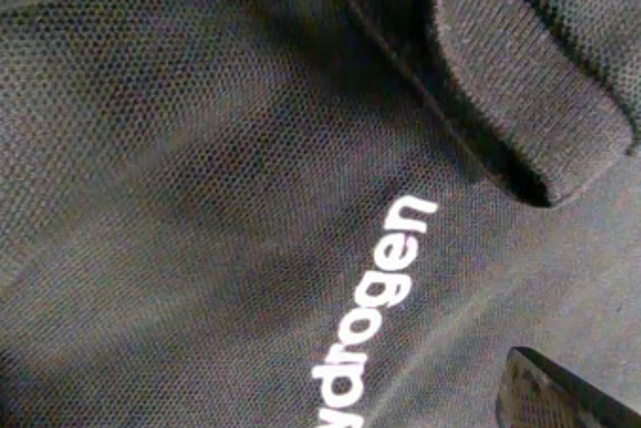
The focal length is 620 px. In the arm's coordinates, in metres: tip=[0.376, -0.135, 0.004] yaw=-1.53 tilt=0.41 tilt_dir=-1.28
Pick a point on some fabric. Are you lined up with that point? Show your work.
Fabric: at (118, 160)
Spot straight below the gripper: (207, 319)
Error right in the image ≈ -0.014 m
Error up in the image ≈ 0.033 m
Image right, in the arm's axes = (cos(yaw), sin(yaw)) = (cos(-1.53), sin(-1.53)) = (0.041, -0.999)
Image up, in the arm's axes = (-sin(yaw), cos(yaw)) = (0.999, 0.041)
Move = error right × image right + error up × image up = -0.014 × (0.041, -0.999) + 0.033 × (0.999, 0.041) = (0.032, 0.015) m
Goal = tip + move = (0.376, -0.135) + (0.032, 0.015) = (0.408, -0.120) m
Length of the move = √(0.032² + 0.015²) = 0.035 m
Lined up (within 0.02 m)? 0.035 ≥ 0.02, so no
